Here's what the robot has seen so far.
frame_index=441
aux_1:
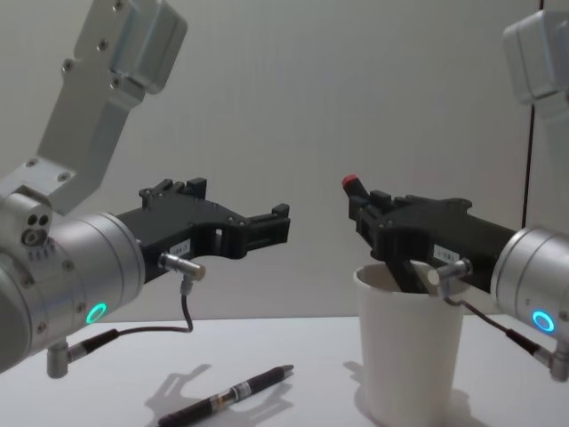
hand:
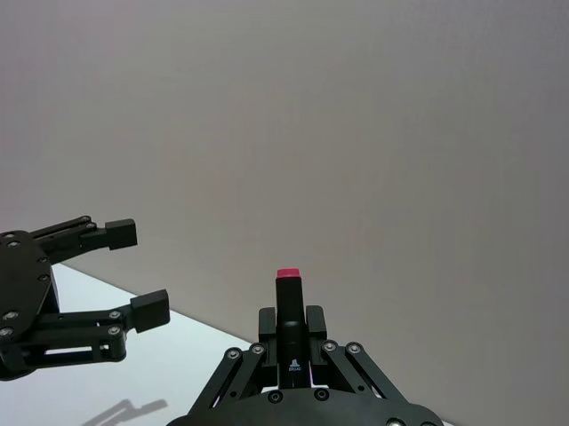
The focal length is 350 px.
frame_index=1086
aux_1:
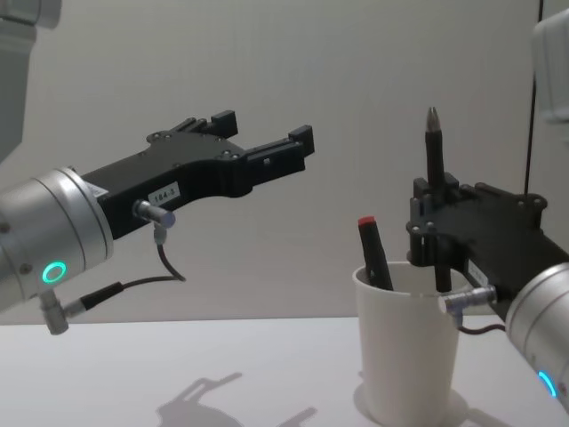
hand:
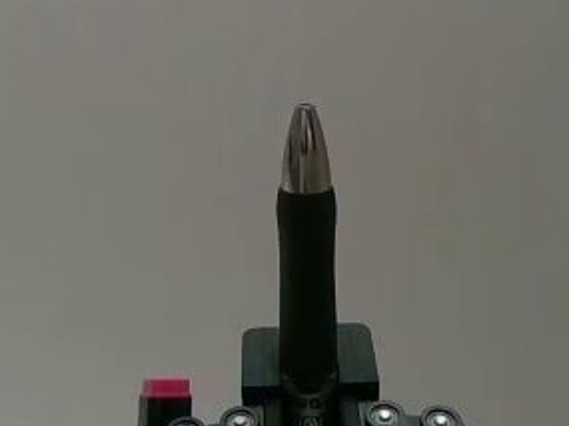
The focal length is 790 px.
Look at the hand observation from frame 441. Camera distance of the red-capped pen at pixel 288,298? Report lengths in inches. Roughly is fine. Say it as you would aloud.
six inches
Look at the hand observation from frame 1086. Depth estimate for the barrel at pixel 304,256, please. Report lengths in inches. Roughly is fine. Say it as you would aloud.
six inches
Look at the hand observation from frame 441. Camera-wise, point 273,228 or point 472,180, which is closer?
point 472,180
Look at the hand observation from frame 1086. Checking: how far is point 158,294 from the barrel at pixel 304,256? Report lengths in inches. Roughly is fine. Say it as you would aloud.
eleven inches
